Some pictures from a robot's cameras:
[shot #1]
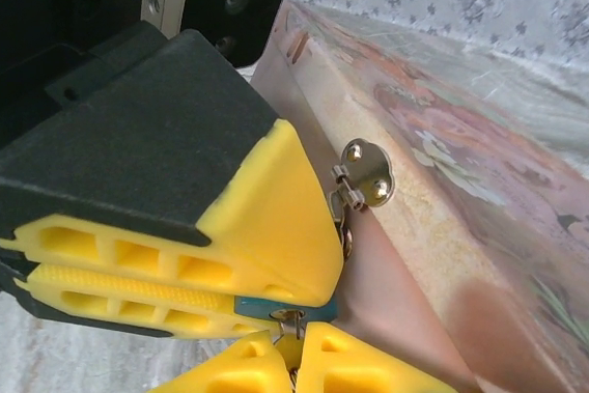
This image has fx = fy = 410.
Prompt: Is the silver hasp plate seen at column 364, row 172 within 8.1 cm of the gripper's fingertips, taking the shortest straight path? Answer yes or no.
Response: yes

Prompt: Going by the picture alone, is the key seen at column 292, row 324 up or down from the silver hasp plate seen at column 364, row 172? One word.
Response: down

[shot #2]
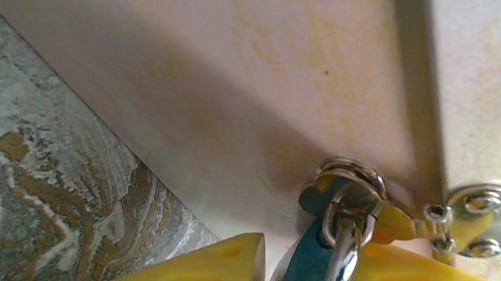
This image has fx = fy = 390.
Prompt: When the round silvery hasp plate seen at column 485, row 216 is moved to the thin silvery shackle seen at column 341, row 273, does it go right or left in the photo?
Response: left

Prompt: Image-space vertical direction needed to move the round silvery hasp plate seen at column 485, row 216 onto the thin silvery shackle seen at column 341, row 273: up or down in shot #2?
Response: down

